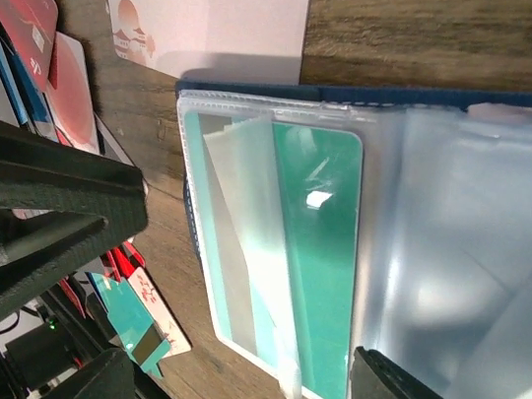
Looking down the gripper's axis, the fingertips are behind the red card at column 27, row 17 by 13.7 centimeters.
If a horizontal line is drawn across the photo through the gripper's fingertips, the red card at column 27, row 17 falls above it.
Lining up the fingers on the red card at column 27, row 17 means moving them 10.4 centimeters to the left and 8.8 centimeters up.
